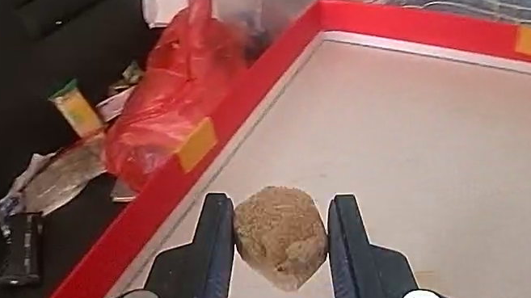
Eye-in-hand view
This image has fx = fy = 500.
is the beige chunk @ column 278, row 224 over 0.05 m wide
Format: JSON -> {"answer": false}
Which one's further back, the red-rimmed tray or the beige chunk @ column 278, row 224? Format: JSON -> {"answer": "red-rimmed tray"}
